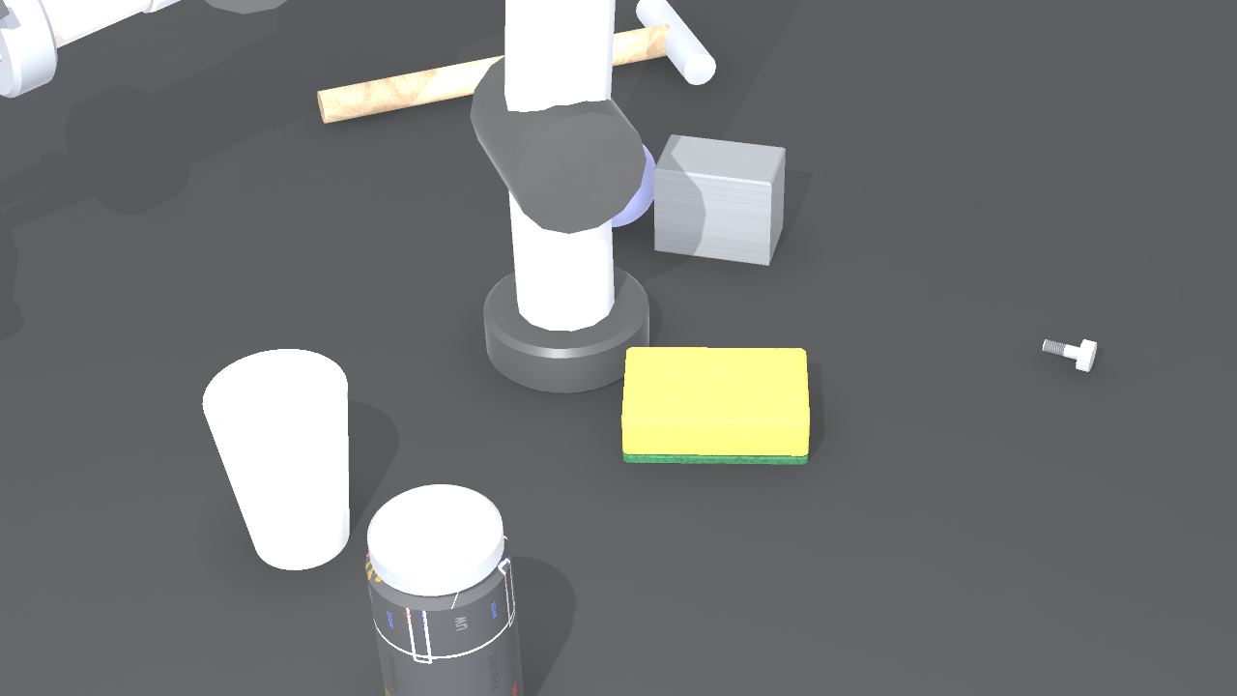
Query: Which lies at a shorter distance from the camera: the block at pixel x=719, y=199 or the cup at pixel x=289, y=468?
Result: the cup
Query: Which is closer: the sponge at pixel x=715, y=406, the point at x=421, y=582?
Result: the point at x=421, y=582
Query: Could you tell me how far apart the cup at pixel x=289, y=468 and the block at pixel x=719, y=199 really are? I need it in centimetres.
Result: 38.2 centimeters
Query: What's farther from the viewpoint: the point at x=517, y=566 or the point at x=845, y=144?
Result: the point at x=845, y=144
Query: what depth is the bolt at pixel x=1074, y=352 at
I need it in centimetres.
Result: 112.7 centimeters
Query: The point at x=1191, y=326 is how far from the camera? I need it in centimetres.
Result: 116.4 centimeters
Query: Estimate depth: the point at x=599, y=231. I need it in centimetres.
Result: 108.9 centimeters
